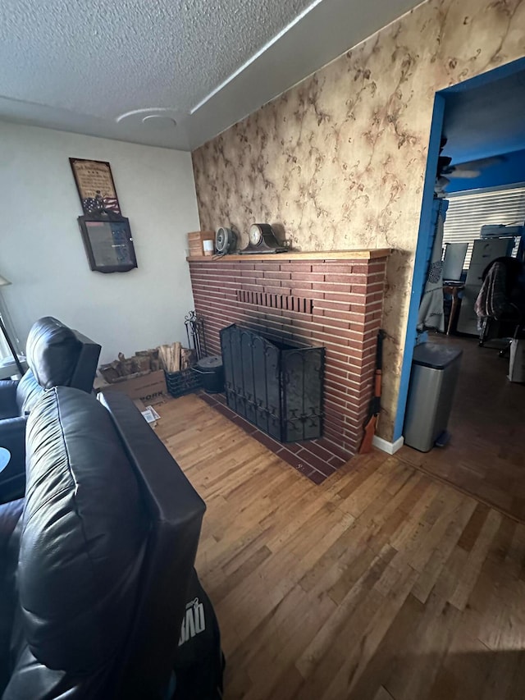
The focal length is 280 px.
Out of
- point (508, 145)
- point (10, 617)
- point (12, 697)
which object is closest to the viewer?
point (12, 697)

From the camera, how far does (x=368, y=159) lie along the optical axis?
1665 millimetres

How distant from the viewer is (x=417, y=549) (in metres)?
1.38

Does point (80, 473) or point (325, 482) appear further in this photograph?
point (325, 482)

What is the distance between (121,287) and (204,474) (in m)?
2.12

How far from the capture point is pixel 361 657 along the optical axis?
1.04m

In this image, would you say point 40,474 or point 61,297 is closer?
point 40,474

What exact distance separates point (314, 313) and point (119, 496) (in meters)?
1.67

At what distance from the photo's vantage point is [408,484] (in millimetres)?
1740

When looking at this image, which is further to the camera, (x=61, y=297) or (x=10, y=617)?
(x=61, y=297)

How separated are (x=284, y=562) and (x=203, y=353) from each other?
8.55ft

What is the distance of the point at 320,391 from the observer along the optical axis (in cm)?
207

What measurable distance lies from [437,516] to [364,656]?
79 cm

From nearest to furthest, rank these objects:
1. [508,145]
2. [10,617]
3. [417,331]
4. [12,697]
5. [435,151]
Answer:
[12,697] → [10,617] → [435,151] → [417,331] → [508,145]

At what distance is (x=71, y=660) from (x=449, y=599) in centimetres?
141

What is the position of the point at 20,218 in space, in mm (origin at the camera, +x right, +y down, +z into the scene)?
(-2010, -1092, 2316)

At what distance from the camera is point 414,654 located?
104 cm

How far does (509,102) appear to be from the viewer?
76.1 inches

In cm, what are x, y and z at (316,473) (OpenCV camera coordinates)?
(36, 83, 186)

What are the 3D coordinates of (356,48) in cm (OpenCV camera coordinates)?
(53, -170, 157)

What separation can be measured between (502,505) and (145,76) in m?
3.31

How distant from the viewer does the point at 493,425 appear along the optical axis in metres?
2.26

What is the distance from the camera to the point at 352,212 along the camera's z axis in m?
1.82
